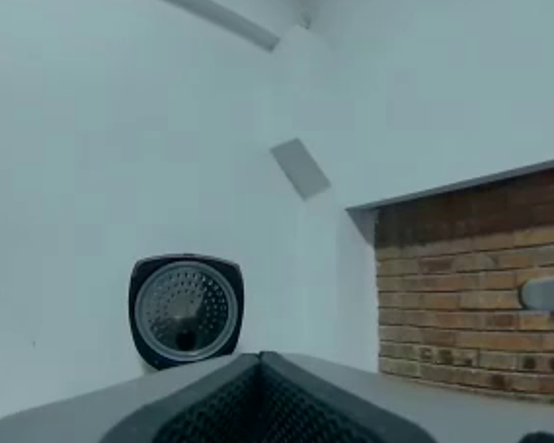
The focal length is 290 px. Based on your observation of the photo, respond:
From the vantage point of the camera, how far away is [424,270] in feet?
3.079

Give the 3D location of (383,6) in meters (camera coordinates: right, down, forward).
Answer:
(0.416, -0.814, 0.946)

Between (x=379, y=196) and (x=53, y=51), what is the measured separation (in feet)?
3.425

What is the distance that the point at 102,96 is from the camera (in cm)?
67.3

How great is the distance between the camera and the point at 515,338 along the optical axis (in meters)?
0.688

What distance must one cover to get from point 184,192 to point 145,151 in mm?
158

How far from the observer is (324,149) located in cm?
100.9

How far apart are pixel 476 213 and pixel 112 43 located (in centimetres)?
120.7

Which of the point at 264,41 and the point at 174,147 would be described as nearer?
the point at 174,147

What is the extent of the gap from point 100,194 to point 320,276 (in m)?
0.733

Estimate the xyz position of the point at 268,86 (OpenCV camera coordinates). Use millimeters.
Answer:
(-30, -532, 1096)

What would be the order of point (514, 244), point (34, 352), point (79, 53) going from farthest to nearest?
point (514, 244) > point (79, 53) > point (34, 352)

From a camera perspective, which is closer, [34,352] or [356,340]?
[34,352]

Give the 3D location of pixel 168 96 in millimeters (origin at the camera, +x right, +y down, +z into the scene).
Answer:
(-323, -378, 809)

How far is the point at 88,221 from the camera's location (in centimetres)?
62.3

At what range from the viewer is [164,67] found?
0.808m

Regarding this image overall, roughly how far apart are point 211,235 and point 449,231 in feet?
2.472

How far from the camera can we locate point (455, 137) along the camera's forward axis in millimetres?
755

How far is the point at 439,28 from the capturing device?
0.787 metres

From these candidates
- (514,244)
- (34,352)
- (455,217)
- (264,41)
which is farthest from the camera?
(264,41)

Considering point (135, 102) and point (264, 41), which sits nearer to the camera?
point (135, 102)

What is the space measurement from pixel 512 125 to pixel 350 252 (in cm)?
62.9

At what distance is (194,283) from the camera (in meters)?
0.643
